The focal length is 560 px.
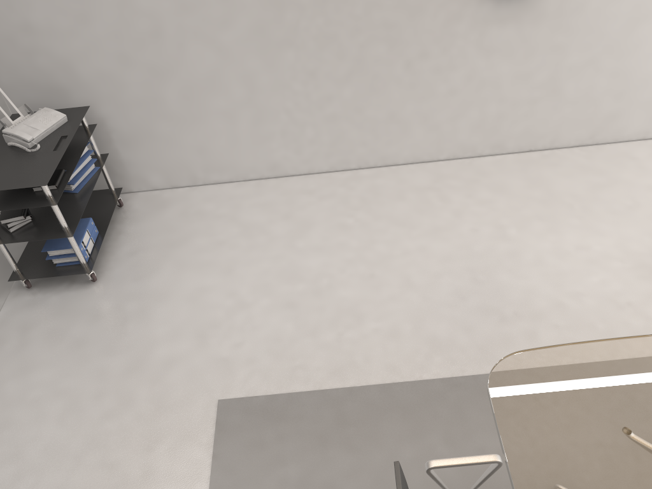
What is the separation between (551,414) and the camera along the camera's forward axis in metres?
2.09

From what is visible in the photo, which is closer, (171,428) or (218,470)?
(218,470)

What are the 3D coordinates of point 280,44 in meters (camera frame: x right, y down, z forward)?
(-0.32, -1.40, 3.95)

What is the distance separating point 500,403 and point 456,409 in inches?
33.1

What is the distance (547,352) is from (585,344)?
162 mm

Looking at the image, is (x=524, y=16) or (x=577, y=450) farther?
(x=524, y=16)

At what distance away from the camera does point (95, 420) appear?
308cm

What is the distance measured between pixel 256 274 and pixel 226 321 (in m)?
0.43

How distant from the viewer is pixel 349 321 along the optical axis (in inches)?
136

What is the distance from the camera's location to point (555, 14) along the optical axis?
154 inches

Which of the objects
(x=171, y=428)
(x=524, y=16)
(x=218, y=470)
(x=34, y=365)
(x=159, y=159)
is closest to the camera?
(x=218, y=470)

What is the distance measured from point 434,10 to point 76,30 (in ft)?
7.97

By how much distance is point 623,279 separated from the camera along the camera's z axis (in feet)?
11.5

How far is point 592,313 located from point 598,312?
3 centimetres

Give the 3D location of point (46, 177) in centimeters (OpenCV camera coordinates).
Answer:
(-167, -40, 337)

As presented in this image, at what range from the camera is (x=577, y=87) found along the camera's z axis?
4292 millimetres

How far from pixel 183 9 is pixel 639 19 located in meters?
3.16

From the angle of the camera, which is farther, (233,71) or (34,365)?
(233,71)

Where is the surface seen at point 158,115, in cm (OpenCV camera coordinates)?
(-127, -97, 426)

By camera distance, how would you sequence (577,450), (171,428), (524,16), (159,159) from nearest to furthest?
(577,450) → (171,428) → (524,16) → (159,159)

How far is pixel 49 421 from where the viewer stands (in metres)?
3.10

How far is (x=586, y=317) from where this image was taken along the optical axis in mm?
3320

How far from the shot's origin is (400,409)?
2966 millimetres
